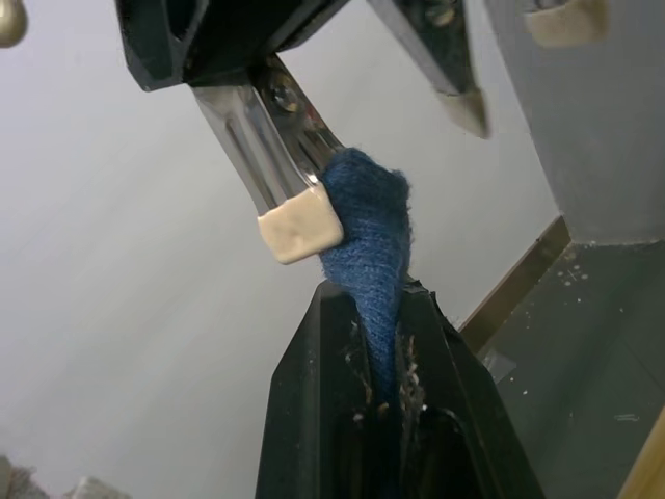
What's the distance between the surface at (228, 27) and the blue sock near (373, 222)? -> 0.042 meters
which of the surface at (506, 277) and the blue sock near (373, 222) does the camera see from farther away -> the surface at (506, 277)
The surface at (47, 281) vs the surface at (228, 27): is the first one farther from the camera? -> yes
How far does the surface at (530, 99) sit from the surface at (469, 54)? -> 0.980 meters
